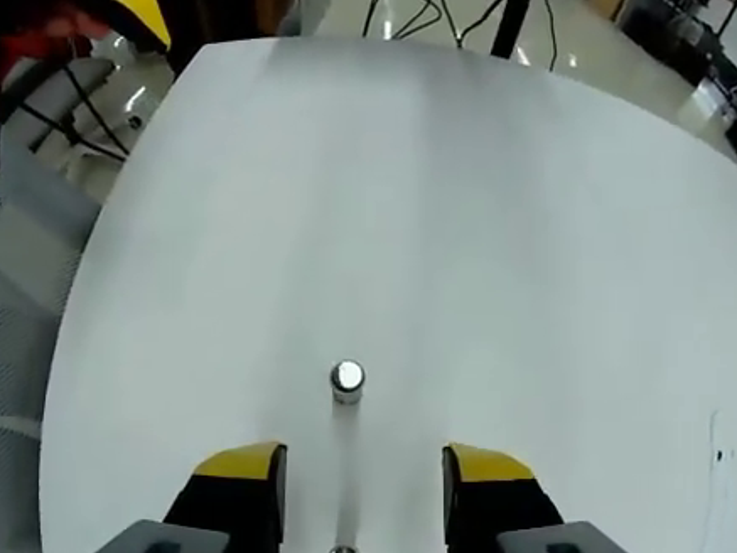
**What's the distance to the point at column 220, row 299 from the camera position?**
21.8 centimeters or so.

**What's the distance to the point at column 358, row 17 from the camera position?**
185.7 centimeters or so.

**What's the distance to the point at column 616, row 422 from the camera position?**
19.6 centimeters or so.

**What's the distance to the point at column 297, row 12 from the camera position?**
167.8 centimeters or so.

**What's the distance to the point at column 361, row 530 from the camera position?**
16.3 centimeters or so.

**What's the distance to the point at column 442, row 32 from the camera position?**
163.5 centimeters or so.

